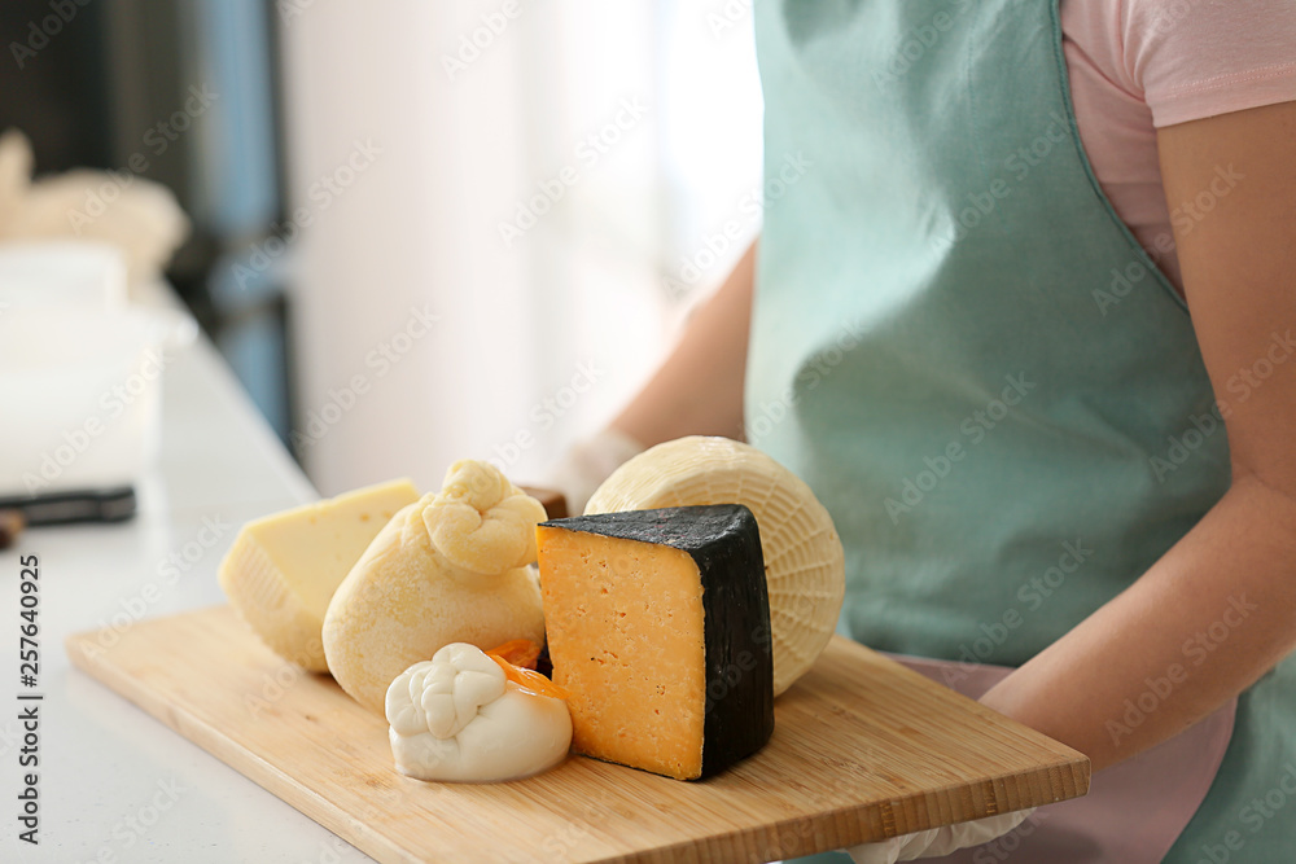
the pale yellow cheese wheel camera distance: 935 millimeters
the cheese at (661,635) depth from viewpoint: 859 millimeters
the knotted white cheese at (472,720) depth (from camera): 855 millimeters
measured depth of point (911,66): 1035 millimeters
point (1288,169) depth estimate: 874 millimeters
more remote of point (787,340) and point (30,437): point (30,437)
